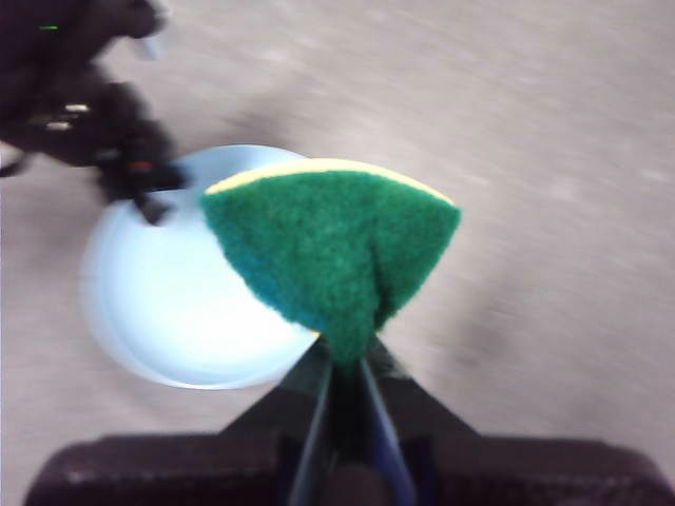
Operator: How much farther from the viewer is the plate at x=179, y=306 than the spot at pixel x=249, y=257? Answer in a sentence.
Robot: Depth-wise, the plate at x=179, y=306 exceeds the spot at pixel x=249, y=257 by 24.6 cm.
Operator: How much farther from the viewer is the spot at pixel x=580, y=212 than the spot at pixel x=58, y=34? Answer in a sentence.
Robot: Depth-wise, the spot at pixel x=580, y=212 exceeds the spot at pixel x=58, y=34 by 17.7 cm.
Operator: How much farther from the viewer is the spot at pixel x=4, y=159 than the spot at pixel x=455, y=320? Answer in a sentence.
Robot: Depth-wise, the spot at pixel x=4, y=159 exceeds the spot at pixel x=455, y=320 by 6.0 cm.
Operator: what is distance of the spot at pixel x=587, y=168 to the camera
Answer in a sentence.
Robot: The spot at pixel x=587, y=168 is at a depth of 43.6 cm.
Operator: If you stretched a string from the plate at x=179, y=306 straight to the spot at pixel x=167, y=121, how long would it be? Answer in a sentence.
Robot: A string stretched from the plate at x=179, y=306 to the spot at pixel x=167, y=121 would measure 19.4 cm.
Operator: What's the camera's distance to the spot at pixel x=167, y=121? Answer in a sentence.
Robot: The distance from the camera to the spot at pixel x=167, y=121 is 45.0 cm.
